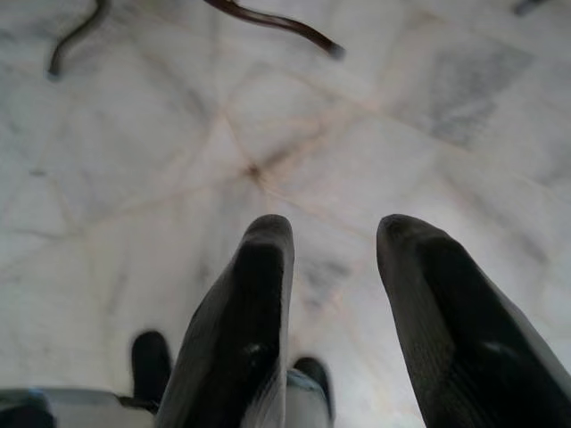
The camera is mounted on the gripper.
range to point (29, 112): 33 in
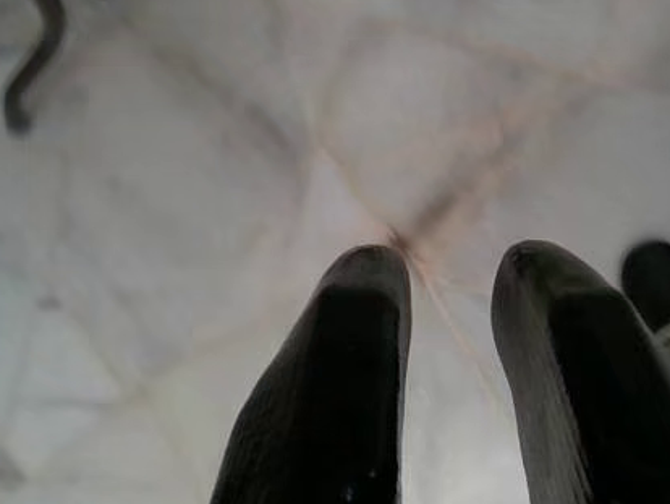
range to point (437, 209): 27 in
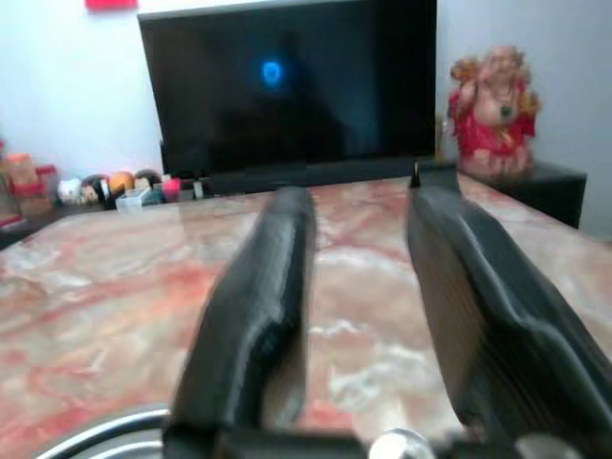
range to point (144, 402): 11 in
